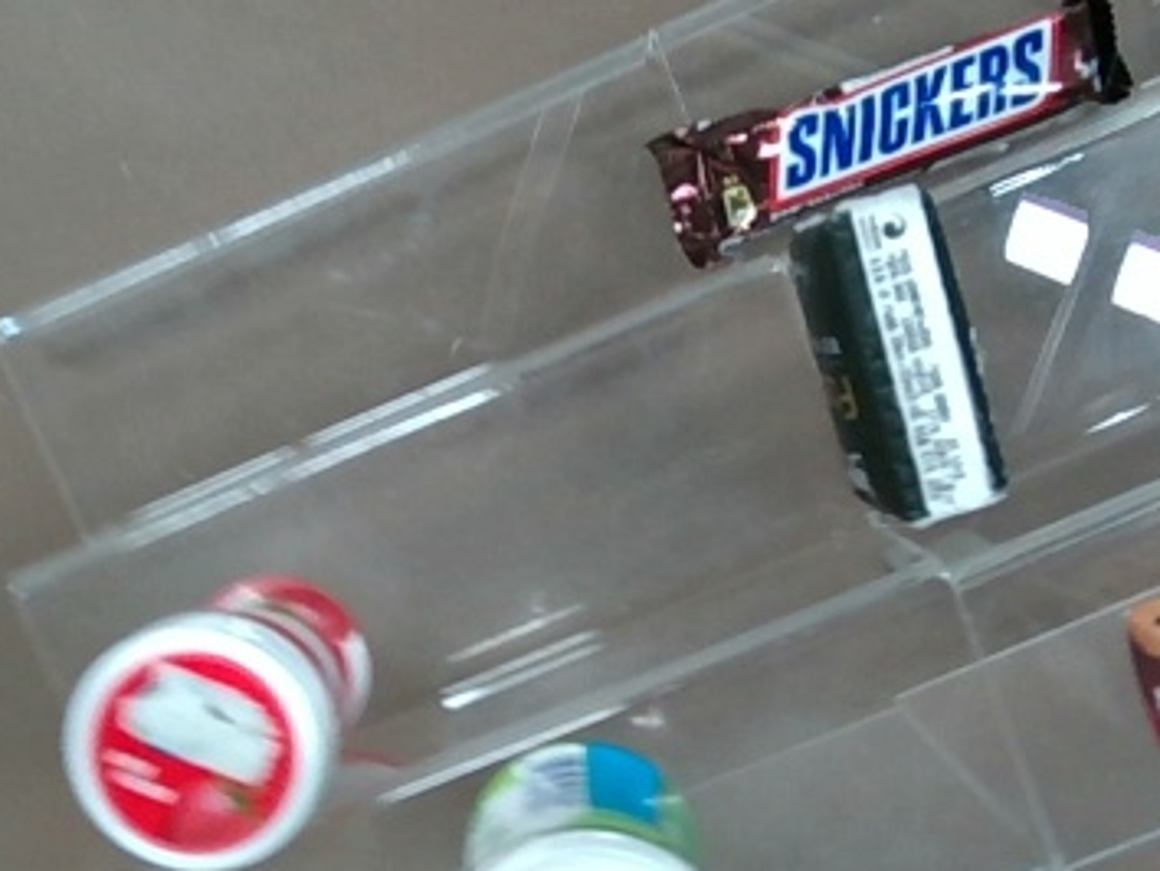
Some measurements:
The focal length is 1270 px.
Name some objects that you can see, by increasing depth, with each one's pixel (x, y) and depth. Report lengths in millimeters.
red white plastic jar: [208, 738]; 268 mm
Snickers chocolate bar: [889, 332]; 283 mm

